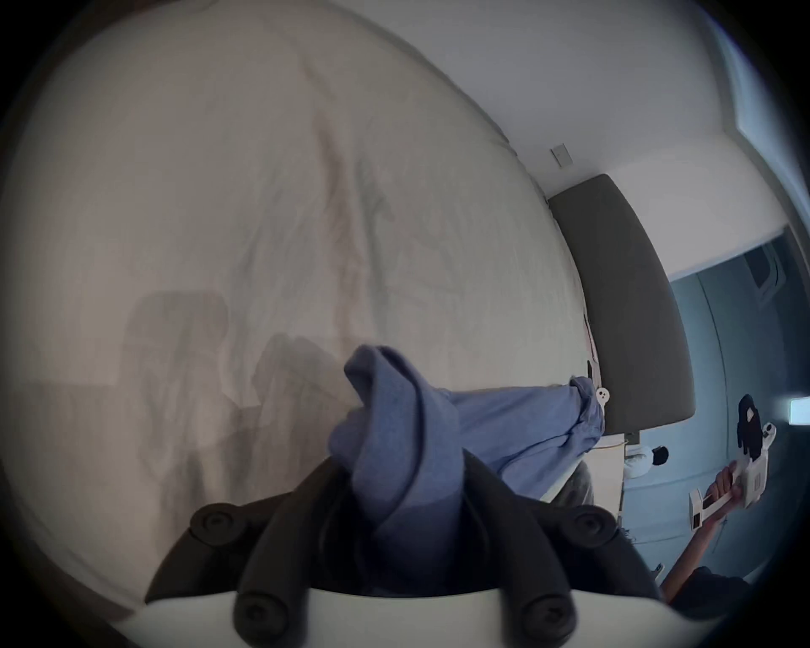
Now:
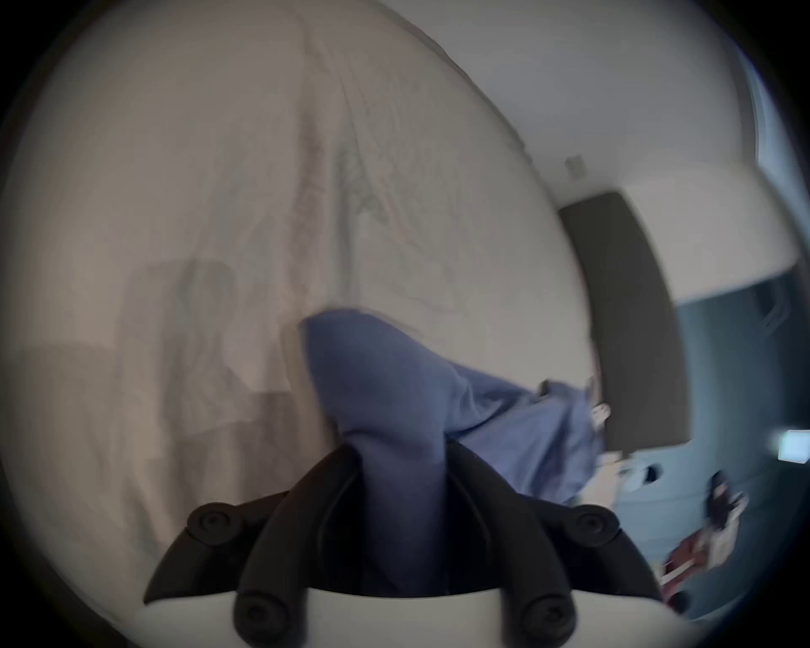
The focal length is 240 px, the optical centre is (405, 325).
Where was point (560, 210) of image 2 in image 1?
[548, 201]
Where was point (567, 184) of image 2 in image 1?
[553, 174]
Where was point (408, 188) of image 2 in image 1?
[410, 190]
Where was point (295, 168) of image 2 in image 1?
[321, 178]
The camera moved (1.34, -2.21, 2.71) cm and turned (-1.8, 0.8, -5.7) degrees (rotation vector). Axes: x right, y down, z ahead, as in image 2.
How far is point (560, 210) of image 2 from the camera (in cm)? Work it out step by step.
In image 1: (548, 201)
Lens distortion: too large to triangulate
Depth ~ 128.6 cm
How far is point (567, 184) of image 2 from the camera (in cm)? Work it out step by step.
In image 1: (553, 174)
Lens distortion: too large to triangulate
Depth ~ 109.3 cm
